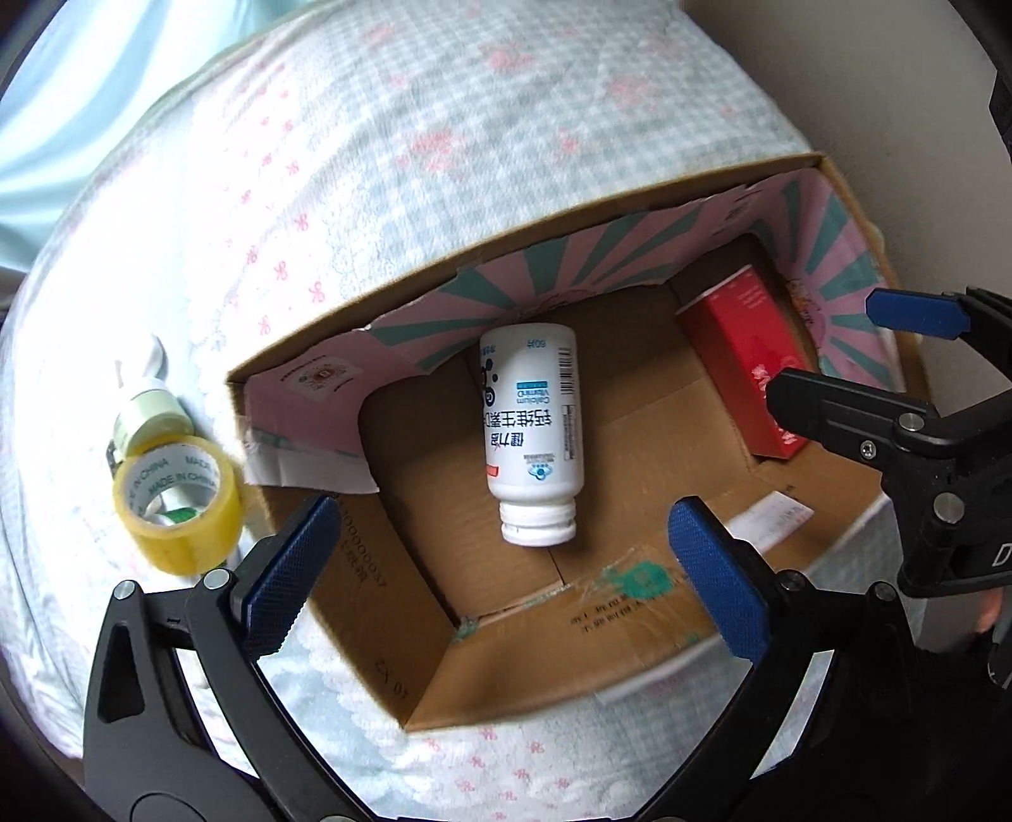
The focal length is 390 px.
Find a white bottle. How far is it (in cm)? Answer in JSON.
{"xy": [532, 434], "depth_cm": 16.8}
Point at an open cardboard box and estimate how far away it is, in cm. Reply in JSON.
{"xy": [374, 626], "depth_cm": 14.4}
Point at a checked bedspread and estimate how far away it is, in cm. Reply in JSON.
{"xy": [443, 127], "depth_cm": 23.2}
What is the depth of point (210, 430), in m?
0.231
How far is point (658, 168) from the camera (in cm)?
22.1
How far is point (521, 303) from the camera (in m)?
0.181
